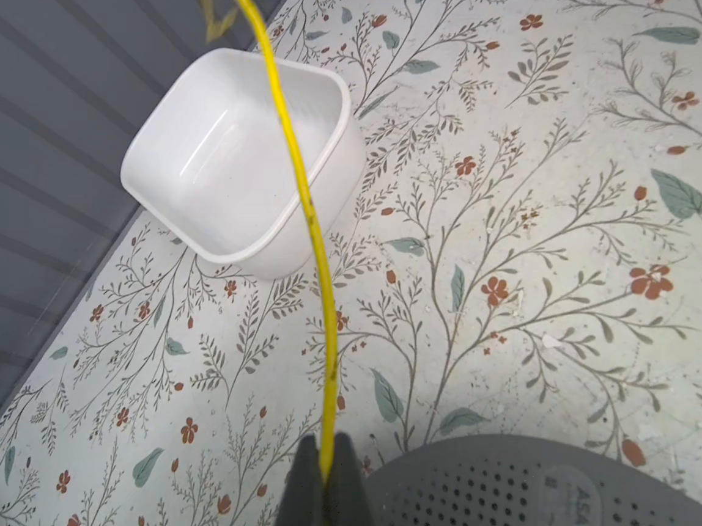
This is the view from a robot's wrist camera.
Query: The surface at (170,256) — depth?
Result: Its depth is about 16.1 inches.
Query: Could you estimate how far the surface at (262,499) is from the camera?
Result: Looks like 10.8 inches.
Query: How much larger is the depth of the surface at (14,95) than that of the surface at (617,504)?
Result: The surface at (14,95) sits 8.7 inches further back.
